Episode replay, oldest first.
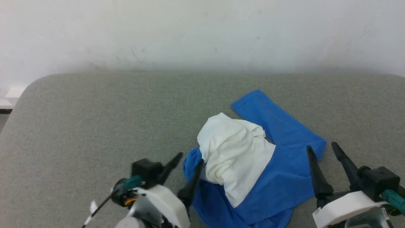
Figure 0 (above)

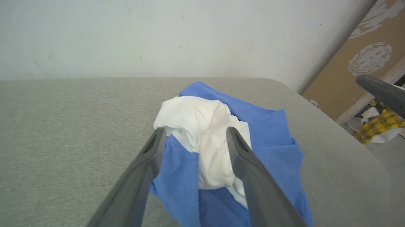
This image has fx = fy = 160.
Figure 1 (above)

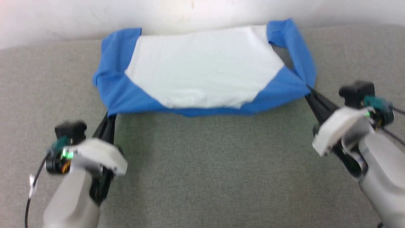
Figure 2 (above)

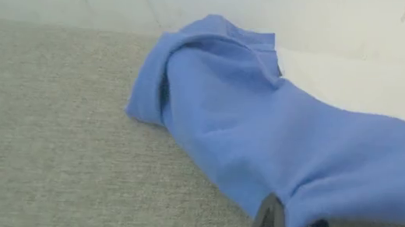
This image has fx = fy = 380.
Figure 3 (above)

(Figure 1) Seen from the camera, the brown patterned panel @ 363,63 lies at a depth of 28.0 in.
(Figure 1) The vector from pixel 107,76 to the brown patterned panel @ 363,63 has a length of 44.3 in.
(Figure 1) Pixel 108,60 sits 18.4 in from the camera.
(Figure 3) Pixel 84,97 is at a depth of 9.5 in.
